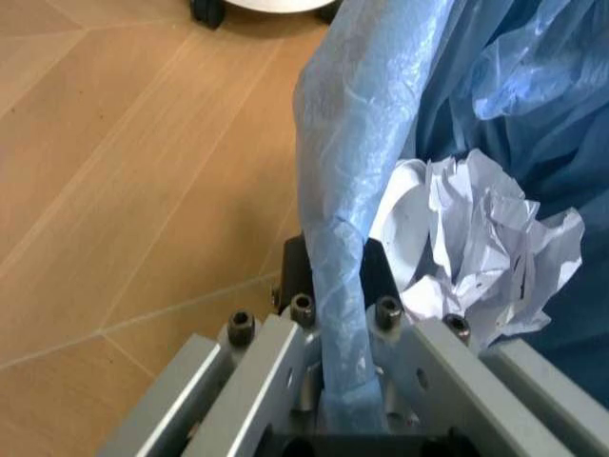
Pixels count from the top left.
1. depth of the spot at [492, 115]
17.3 cm
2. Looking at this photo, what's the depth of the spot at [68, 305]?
37.3 cm
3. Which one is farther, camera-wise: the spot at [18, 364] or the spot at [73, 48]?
the spot at [73, 48]
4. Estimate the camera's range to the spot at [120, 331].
37.2 cm
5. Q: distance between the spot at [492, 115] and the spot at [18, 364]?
49.3 cm
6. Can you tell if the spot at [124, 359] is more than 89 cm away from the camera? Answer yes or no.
no
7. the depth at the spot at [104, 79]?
48.6 cm
